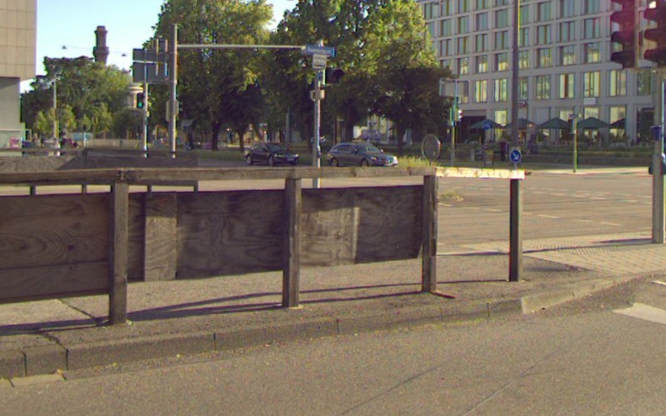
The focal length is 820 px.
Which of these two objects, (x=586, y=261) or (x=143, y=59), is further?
(x=143, y=59)

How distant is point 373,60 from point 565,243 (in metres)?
52.0

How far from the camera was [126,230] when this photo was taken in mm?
5827

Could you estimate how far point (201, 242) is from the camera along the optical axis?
615 cm

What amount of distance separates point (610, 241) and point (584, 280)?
306 centimetres

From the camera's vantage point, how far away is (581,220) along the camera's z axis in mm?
14705

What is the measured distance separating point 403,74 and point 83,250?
55448mm

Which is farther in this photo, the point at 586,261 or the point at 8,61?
the point at 8,61

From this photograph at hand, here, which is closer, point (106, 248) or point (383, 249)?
point (106, 248)

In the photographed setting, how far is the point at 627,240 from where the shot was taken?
36.8ft

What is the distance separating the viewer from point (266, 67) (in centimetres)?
6958

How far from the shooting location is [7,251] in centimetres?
534

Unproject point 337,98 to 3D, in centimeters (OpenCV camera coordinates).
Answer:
(26, -867, 6739)

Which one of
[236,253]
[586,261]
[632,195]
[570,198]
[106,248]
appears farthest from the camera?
[632,195]

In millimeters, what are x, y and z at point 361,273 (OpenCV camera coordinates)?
(265, 606, 8195)

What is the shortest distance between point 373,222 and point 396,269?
136 centimetres

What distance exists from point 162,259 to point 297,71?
208 feet

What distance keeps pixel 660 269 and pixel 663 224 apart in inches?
183

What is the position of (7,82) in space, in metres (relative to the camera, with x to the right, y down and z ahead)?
(-15.42, -5.65, 37.68)

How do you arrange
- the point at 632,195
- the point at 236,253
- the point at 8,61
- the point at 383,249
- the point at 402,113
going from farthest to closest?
the point at 402,113 > the point at 8,61 > the point at 632,195 > the point at 383,249 > the point at 236,253

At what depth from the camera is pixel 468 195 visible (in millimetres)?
19758

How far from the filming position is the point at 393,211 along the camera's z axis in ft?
23.6

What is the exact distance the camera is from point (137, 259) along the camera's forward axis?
586 cm
